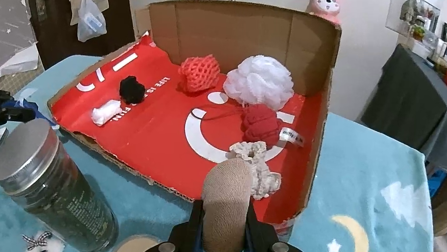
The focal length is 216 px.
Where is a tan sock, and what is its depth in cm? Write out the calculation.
Location: (226, 204)
Edge pixels: (202, 203), (247, 210)
Size in the image = sqrt((247 - 202)^2 + (210 - 203)^2) = 46 px
True size ≈ 2.2 cm
Distance = focal length * true size / size in the image = 216 * 2.2 / 46 = 10.3 cm
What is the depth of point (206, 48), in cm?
36.0
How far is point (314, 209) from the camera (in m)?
0.203
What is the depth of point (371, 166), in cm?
23.9
